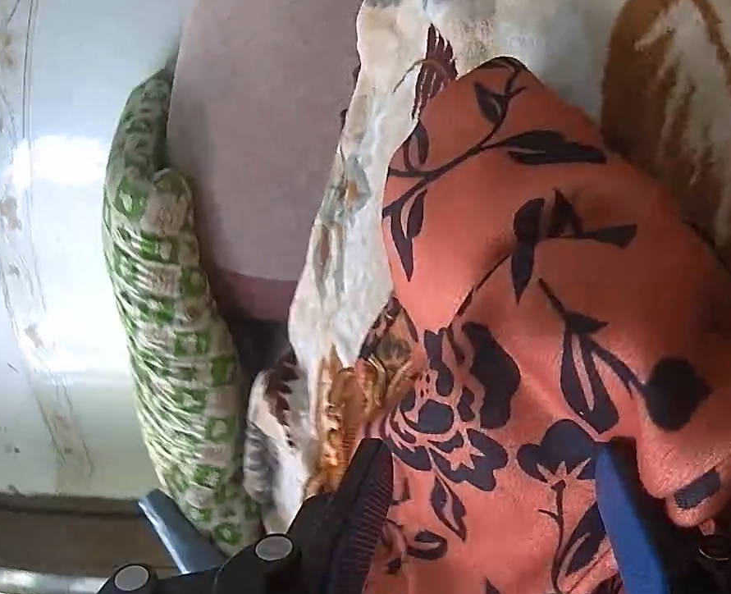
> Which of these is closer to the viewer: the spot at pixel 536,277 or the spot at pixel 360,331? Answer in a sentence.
Of the spot at pixel 536,277 and the spot at pixel 360,331, nearest the camera position is the spot at pixel 536,277.
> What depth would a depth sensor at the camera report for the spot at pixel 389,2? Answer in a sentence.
The scene depth at the spot at pixel 389,2 is 30.1 centimeters.
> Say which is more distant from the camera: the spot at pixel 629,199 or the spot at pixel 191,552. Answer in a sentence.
Of the spot at pixel 629,199 and the spot at pixel 191,552, the camera is farther from the spot at pixel 191,552.
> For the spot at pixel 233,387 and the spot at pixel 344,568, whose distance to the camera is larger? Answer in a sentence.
Depth comparison of the spot at pixel 233,387 and the spot at pixel 344,568: the farther is the spot at pixel 233,387.
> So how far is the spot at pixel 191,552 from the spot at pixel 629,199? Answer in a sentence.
The distance of the spot at pixel 191,552 from the spot at pixel 629,199 is about 69.9 centimeters.
